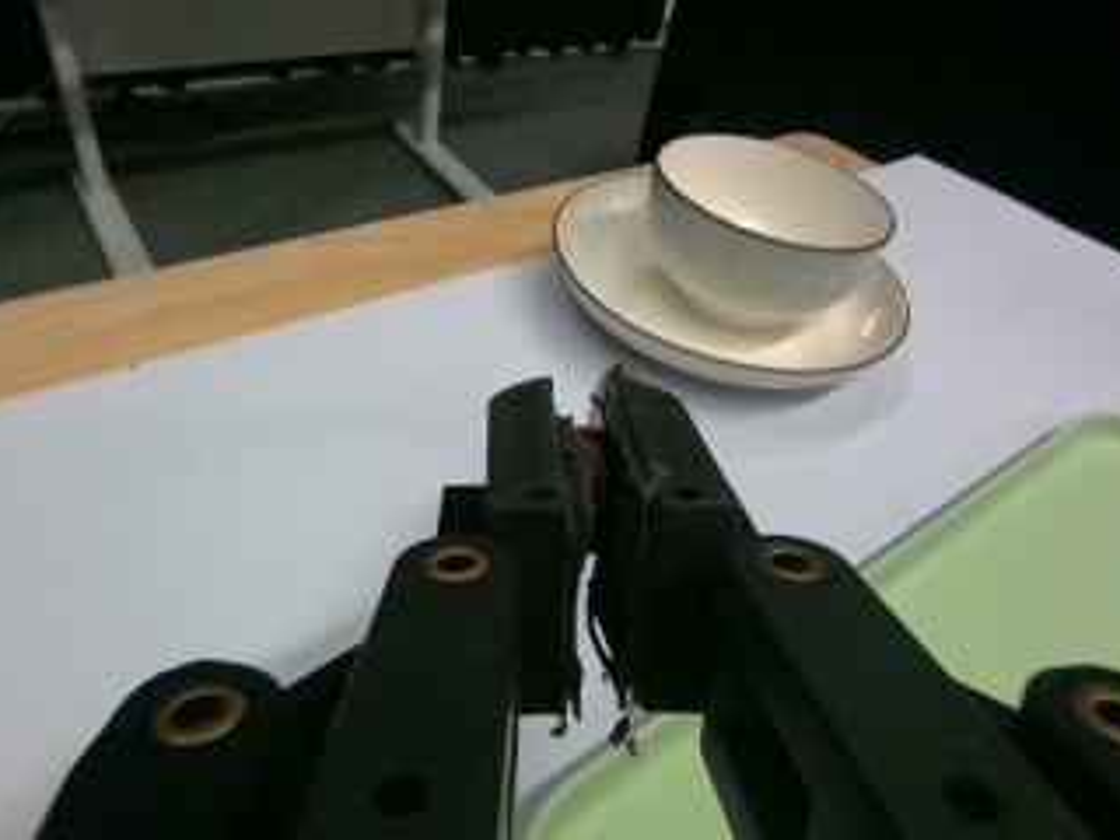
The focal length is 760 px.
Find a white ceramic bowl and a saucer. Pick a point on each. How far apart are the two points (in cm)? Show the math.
White ceramic bowl: pixel (789, 243), depth ≈ 31.7 cm
Saucer: pixel (838, 341), depth ≈ 36.9 cm
Difference in the image plane ≈ 5.6 cm
Depth difference = 36.9 - 31.7 = 5.2 cm
Total distance = √(difference in the image plane² + depth difference²) = √(5.6² + 5.2²) = 7.6 cm
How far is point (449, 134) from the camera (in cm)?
203.3
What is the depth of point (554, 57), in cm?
254.2
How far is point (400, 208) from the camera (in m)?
1.71
